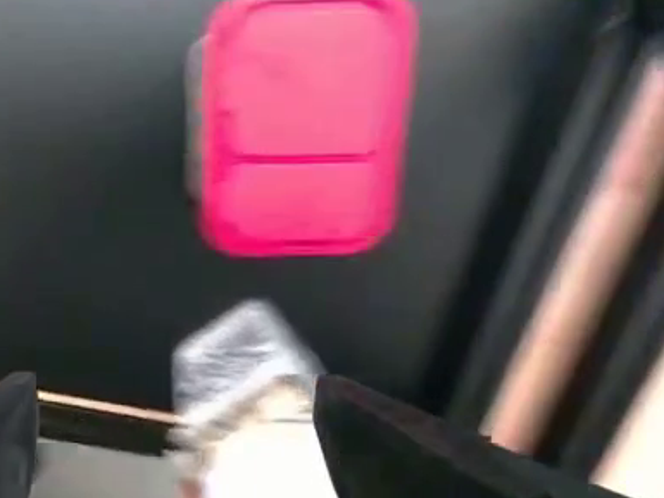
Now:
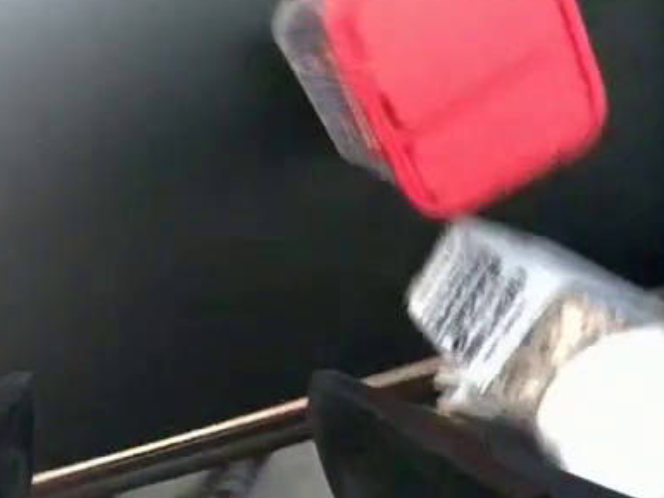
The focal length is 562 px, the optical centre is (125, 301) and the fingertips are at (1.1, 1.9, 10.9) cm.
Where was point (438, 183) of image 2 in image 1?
[235, 219]
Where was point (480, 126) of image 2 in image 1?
[292, 186]
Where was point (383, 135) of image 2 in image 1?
[213, 151]
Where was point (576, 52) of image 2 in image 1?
[377, 171]
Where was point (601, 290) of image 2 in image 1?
[308, 376]
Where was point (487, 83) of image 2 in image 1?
[311, 153]
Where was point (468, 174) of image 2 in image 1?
[261, 223]
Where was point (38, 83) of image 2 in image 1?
out of view
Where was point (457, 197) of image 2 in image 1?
[243, 239]
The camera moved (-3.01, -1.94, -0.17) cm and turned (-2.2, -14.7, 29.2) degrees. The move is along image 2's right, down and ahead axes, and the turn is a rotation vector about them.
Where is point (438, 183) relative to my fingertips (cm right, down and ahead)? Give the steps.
In image 1: (235, 219)
Lens distortion: small
Without the rotation = (235, 219) rotated by (2.2, 14.7, -29.2) degrees = (324, 105)
Disparity in x = 324 - 438 = -114 px
Pixels from centre = 324 - 125 = 199 px
Depth = (focal length * move right - pixels from centre * move ahead) / disparity = (562 * (-3.01) - 199 * (-0.17)) / (-114) = (-1691.62 - (-33.83)) / (-114) = -1657.79 / (-114) = 14.5 cm
Right of the camera = (x - centre x) * depth / focal length = (438 - 125) * 14.5 / 562 = 8.1 cm
Down from the camera = (y - centre y) * depth / focal length = (183 - 301) * 14.5 / 562 = -3.0 cm
From the fingertips = (right, down, depth) - fingertips = (8.1, -3.0, 14.5) - (1.1, 1.9, 10.9) = (7.0, -4.9, 3.6) cm
Between the fingers? no
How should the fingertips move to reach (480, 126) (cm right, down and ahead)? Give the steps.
In image 1: (292, 186)
Lens distortion: small
Without the rotation = (292, 186) rotated by (2.2, 14.7, -29.2) degrees = (365, 38)
Disparity in x = 365 - 480 = -115 px
Pixels from centre = 365 - 125 = 240 px
Depth = (focal length * move right - pixels from centre * move ahead) / disparity = (562 * (-3.01) - 240 * (-0.17)) / (-115) = (-1691.62 - (-40.8)) / (-115) = -1650.82 / (-115) = 14.4 cm
Right of the camera ~ 9.3 cm
Down from the camera ~ -4.5 cm
From the fingertips = (right, down, depth) - fingertips = (9.3, -4.5, 14.4) - (1.1, 1.9, 10.9) = (8.2, -6.4, 3.5) cm
Between the fingers? no
